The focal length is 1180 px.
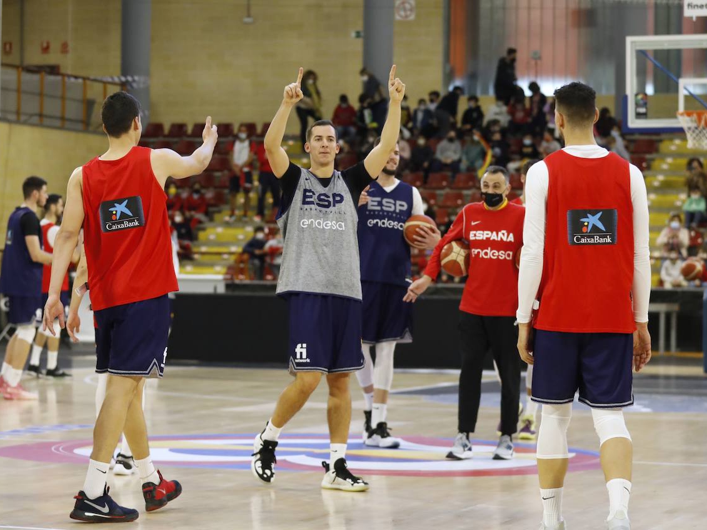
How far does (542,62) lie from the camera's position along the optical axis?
2997cm

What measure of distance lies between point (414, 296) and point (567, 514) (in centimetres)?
263

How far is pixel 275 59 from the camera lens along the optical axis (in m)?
31.3

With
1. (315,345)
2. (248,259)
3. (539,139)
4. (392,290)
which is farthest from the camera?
(539,139)

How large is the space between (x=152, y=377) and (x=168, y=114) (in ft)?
86.8

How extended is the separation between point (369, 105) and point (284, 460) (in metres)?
18.1

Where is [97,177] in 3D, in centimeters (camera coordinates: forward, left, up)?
(609, 131, 45)

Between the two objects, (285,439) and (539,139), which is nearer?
(285,439)

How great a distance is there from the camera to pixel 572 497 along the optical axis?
6.65 meters

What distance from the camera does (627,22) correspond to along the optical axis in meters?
29.3

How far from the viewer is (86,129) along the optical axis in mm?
28780

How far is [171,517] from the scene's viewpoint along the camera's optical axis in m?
6.05

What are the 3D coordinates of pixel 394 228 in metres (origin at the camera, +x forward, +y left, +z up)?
(8.97, -0.31, 0.28)

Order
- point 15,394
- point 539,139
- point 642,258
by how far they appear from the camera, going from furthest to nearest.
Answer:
point 539,139
point 15,394
point 642,258

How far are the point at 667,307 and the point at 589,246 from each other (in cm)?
1572

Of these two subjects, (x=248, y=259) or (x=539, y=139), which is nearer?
(x=248, y=259)

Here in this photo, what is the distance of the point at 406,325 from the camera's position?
29.4 feet

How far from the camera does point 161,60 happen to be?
32.0 meters

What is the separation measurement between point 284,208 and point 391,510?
6.17 feet

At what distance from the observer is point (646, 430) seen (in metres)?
9.96

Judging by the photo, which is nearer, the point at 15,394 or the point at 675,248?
the point at 15,394

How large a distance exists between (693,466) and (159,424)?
14.9ft

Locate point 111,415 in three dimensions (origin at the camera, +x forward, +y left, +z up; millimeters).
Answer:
(5981, 1220, -758)
